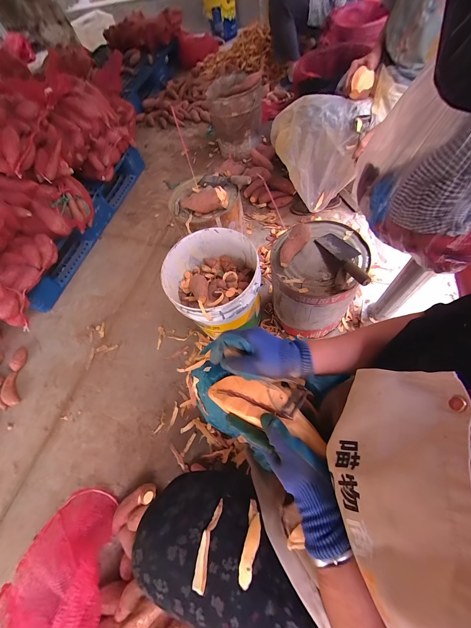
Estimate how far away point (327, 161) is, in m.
0.787
